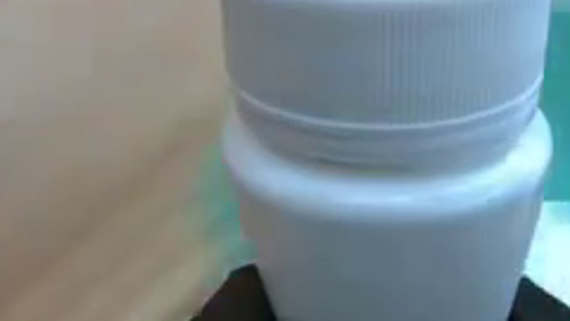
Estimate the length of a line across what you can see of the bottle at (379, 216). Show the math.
Actual size ~ 3.2 cm
Opposite edges: (241, 216), (535, 216)
Apparent size = 535 - 241 = 294 px
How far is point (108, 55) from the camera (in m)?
0.193
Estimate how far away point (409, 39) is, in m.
0.069
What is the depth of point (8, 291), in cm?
17.5
